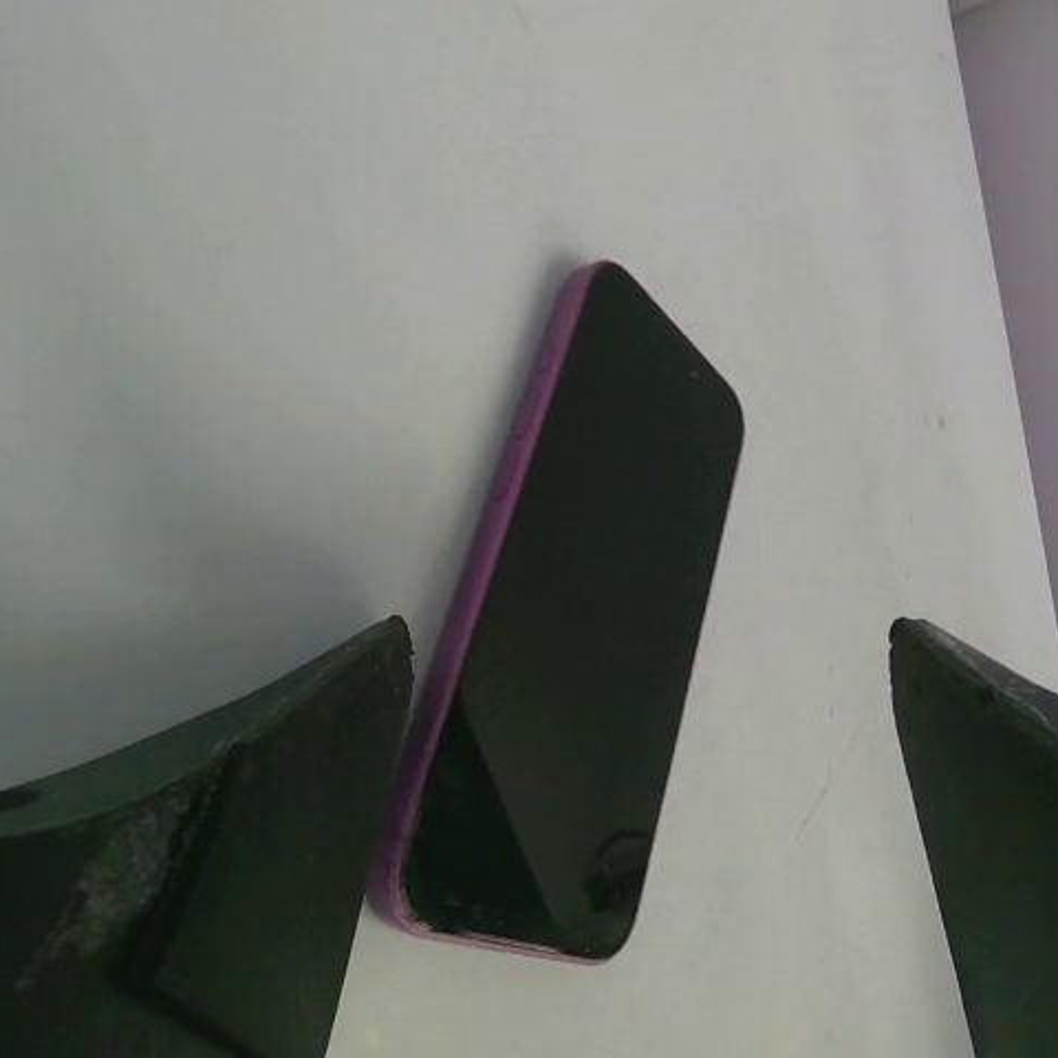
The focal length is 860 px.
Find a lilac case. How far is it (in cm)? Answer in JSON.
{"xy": [386, 887], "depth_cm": 14.0}
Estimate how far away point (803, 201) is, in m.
0.293
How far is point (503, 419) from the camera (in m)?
0.170
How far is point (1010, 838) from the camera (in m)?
0.097
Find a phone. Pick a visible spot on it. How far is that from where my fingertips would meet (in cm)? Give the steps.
Where the fingertips would meet: at (645, 638), depth: about 14.9 cm
Phone: at (532, 781), depth: about 16.6 cm
Ahead = object depth - fingertip depth = 16.6 - 14.9 = 1.7 cm
Right of the fingertips: about -2.2 cm
Down from the fingertips: about 3.0 cm
Straight-line distance = sqrt(ahead^2 + right^2 + down^2) = sqrt(1.7^2 + (-2.2)^2 + 3.0^2) = 4.1 cm
